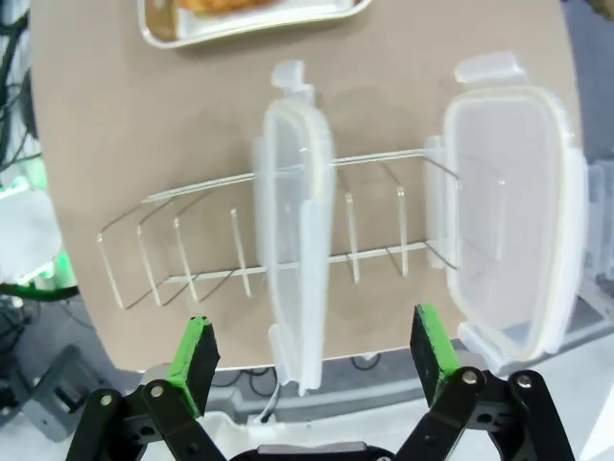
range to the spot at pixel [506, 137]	7.6 inches
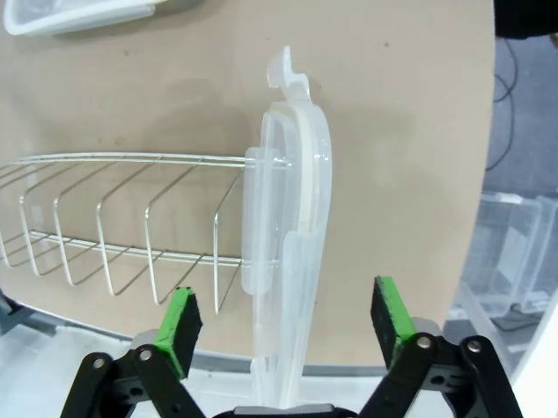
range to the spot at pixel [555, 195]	40.6 inches
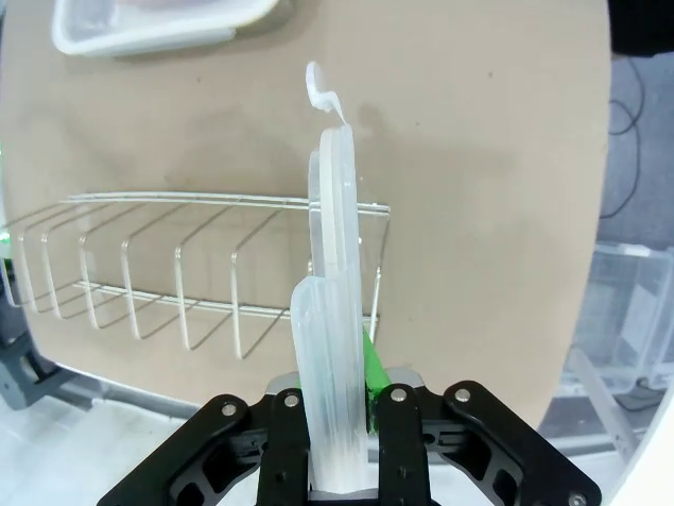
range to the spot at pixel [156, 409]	60.9 inches
